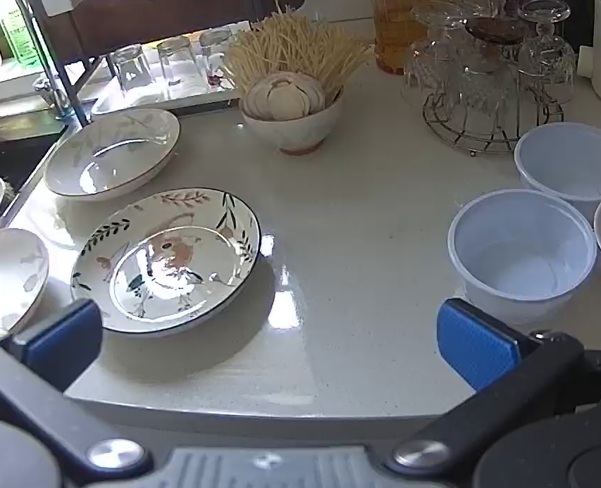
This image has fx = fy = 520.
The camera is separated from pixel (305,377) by 38.6 cm.
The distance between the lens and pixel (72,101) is 67.9 cm.
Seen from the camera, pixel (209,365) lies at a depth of 40.6 cm.
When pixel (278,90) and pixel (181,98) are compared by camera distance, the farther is pixel (181,98).
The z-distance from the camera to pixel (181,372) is 40.6 cm.
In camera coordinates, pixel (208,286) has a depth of 45.7 cm.
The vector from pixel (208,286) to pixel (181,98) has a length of 37.5 cm.
